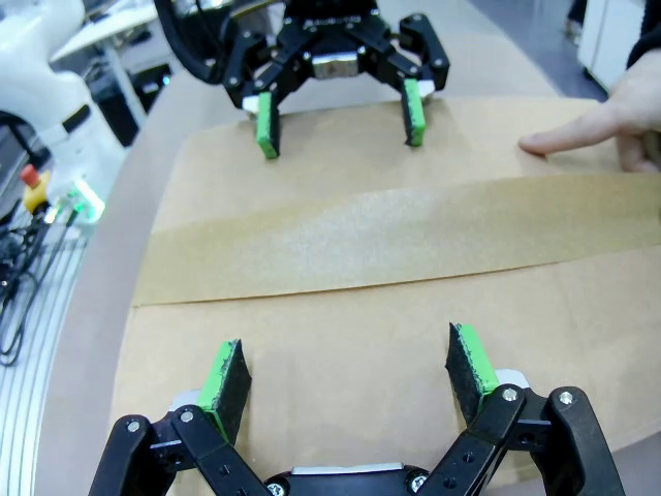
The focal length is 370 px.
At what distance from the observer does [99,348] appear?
285 millimetres

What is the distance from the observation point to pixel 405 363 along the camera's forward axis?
0.141m

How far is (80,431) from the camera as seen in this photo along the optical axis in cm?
24.1

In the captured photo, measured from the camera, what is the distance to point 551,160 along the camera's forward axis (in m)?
0.199

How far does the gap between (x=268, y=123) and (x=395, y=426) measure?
17.7 cm

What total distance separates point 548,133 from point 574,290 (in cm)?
10.3

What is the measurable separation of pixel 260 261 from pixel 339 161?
0.080 metres

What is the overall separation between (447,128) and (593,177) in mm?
99

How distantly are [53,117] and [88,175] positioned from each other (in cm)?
12.1

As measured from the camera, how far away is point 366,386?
0.138m

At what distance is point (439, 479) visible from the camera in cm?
6.7

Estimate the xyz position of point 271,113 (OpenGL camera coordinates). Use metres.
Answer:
(-0.037, 0.088, -0.220)

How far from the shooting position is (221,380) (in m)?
0.112

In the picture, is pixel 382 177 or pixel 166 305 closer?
pixel 166 305

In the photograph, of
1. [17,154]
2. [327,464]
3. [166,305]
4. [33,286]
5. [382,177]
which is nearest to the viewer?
[327,464]

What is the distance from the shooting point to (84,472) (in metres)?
0.219

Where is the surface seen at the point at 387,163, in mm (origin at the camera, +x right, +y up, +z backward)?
(33, 53, -213)

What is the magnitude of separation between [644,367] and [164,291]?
23.5 centimetres

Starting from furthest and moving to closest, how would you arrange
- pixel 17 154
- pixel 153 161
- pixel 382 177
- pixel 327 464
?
pixel 17 154 > pixel 153 161 > pixel 382 177 > pixel 327 464

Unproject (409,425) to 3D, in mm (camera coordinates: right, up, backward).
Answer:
(29, -62, -127)

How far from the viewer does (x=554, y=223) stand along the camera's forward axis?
17.5cm

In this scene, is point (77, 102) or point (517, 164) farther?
point (77, 102)
